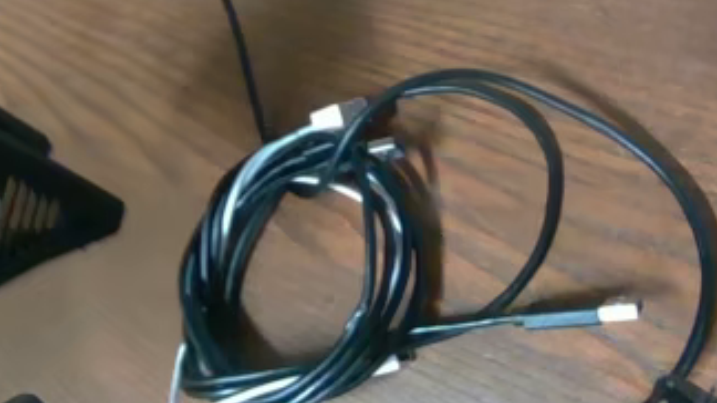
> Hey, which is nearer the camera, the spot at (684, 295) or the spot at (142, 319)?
the spot at (684, 295)
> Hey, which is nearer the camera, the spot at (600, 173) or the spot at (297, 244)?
the spot at (600, 173)
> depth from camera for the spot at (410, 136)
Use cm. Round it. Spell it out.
thirty-three centimetres
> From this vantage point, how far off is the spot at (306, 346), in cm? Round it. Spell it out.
thirty-two centimetres
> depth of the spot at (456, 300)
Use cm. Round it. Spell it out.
thirty centimetres
